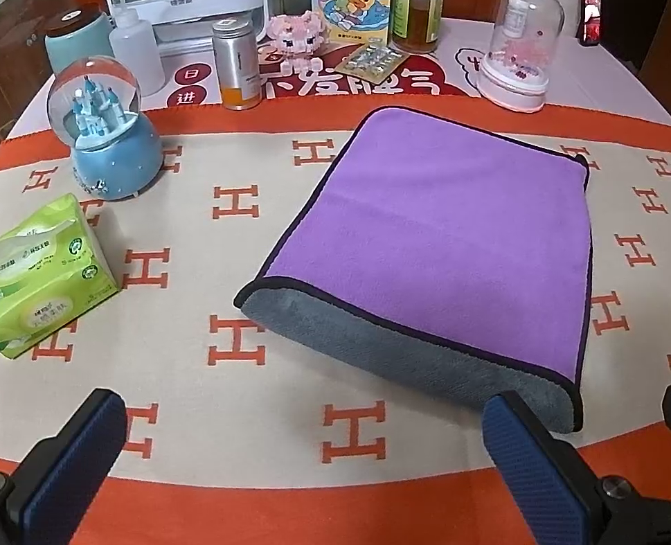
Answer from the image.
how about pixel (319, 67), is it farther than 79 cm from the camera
No.

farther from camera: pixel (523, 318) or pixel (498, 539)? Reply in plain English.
It's pixel (523, 318).

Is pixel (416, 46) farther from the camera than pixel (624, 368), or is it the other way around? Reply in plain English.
That would be pixel (416, 46).

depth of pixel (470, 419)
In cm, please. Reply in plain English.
The depth is 30.7 cm.

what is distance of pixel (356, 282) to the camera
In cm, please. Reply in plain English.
About 36.5 cm.

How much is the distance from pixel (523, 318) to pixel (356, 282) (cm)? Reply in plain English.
My estimate is 15.3 cm.

